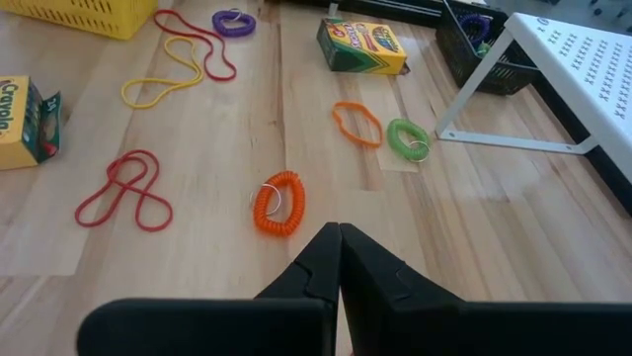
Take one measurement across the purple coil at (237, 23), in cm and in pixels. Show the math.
Real span ≈ 5.3 cm
Opposite edges: (212, 23), (256, 23)
Span in the image = 256 - 212 = 44 px
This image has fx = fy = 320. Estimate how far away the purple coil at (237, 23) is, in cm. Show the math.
Depth = focal length · real span / span in the image = 320 · 5.3 / 44 = 38.5 cm
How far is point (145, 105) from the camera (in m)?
0.293
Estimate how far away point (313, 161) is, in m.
0.299
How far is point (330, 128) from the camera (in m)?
0.331
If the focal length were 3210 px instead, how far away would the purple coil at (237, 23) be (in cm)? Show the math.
Depth = focal length · real span / span in the image = 3210 · 5.3 / 44 = 386.7 cm
